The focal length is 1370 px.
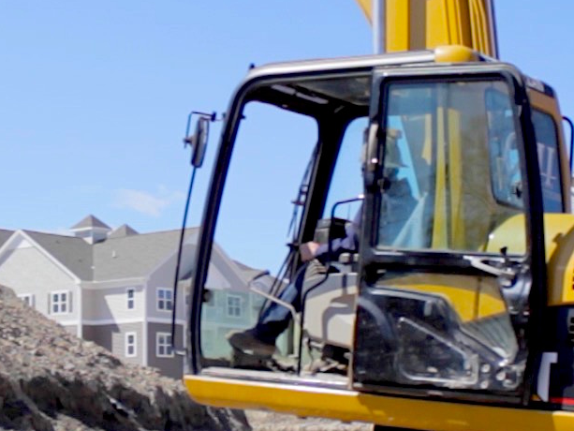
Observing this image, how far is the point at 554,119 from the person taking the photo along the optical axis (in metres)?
7.37

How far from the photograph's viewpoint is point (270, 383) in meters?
7.45

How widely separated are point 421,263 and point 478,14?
1606 millimetres

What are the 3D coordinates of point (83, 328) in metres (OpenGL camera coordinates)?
(-6.81, -3.79, -45.52)

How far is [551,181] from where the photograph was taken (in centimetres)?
727

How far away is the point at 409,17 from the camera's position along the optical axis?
783 cm

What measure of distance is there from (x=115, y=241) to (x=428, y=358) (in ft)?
140

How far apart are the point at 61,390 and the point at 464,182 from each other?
25.3 ft

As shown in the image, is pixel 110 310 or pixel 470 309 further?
pixel 110 310

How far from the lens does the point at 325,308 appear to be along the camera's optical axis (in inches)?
298

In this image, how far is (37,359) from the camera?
14502 mm

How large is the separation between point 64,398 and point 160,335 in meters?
28.9

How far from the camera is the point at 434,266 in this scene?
7004 mm

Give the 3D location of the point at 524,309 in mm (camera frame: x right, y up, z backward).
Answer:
(1143, -457, -6754)

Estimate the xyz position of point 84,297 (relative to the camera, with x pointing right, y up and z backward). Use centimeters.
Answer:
(-678, -275, -4553)

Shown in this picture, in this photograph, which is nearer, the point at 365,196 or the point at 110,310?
the point at 365,196

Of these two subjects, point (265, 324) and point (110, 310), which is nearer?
point (265, 324)

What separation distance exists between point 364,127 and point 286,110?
94cm

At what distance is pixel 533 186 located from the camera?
6.85 meters

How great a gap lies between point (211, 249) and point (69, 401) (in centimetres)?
646

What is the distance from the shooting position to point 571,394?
664 cm
